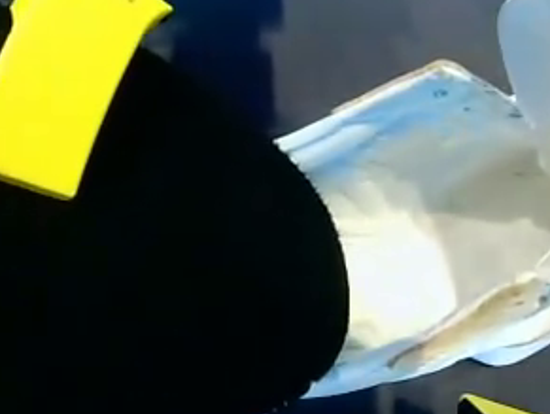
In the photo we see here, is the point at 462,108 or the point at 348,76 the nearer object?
the point at 462,108

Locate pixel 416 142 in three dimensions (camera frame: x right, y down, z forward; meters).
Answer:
(0.050, -0.024, 0.136)

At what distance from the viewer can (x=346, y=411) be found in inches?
6.97

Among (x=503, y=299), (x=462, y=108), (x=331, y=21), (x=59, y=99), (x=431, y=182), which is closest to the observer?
(x=59, y=99)

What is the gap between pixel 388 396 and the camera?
0.18m

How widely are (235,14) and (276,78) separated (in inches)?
3.03

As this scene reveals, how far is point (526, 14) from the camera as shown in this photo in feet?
0.25

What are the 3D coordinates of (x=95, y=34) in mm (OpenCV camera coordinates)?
(-29, -28, 55)

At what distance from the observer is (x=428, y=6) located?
0.885 feet

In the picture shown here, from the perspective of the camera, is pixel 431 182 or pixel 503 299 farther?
pixel 431 182

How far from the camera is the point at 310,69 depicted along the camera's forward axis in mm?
252

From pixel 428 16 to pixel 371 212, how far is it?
198 mm

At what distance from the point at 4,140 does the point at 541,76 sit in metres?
0.13

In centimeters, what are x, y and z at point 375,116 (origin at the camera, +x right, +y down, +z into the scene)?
(3.2, -3.0, 12.4)

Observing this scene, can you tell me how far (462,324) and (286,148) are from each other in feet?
0.26

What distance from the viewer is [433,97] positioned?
11.3cm

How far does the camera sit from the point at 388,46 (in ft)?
0.84

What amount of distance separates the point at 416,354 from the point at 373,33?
0.23 metres

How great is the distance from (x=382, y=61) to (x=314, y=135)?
153 millimetres

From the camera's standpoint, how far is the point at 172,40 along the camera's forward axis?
27.5cm

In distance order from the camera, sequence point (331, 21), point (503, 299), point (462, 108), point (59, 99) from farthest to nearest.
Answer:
point (331, 21) → point (462, 108) → point (503, 299) → point (59, 99)

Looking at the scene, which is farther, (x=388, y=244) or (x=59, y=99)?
(x=388, y=244)

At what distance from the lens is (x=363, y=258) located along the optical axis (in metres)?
0.17
